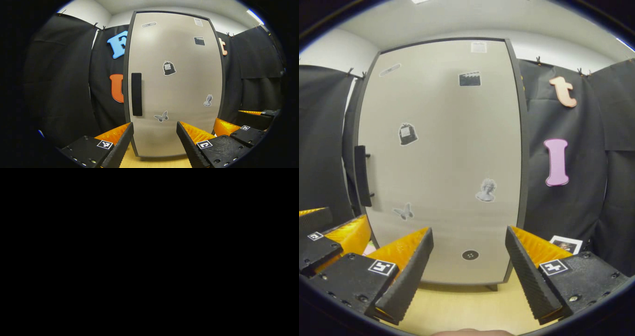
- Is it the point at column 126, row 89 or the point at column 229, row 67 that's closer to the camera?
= point at column 126, row 89
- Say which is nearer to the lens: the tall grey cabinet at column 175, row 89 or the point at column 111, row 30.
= tall grey cabinet at column 175, row 89
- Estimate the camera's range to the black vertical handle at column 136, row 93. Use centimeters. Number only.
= 25.4
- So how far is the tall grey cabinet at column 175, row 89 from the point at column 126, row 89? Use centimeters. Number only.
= 16.0
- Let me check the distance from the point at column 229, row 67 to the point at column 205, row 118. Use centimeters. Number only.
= 90.8
